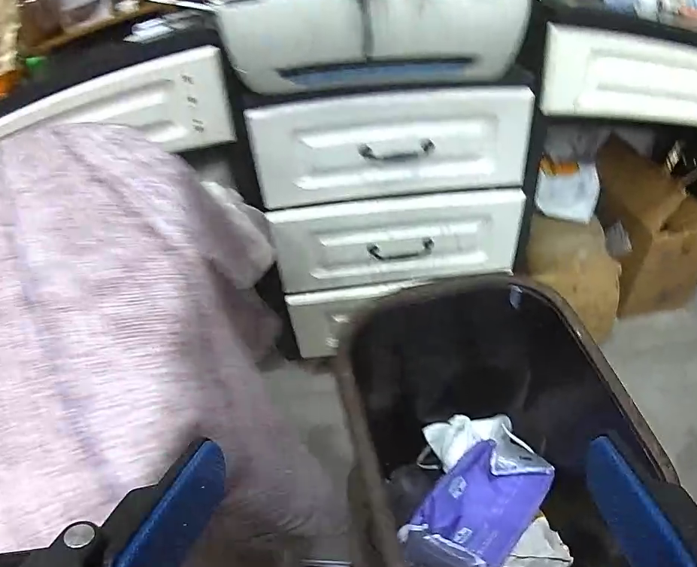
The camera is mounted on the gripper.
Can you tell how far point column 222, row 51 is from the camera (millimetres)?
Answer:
It's about 566 millimetres away.
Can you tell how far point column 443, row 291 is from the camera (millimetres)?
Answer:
It's about 415 millimetres away.
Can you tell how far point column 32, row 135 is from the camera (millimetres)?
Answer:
It's about 432 millimetres away.
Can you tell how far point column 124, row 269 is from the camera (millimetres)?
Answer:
It's about 208 millimetres away.
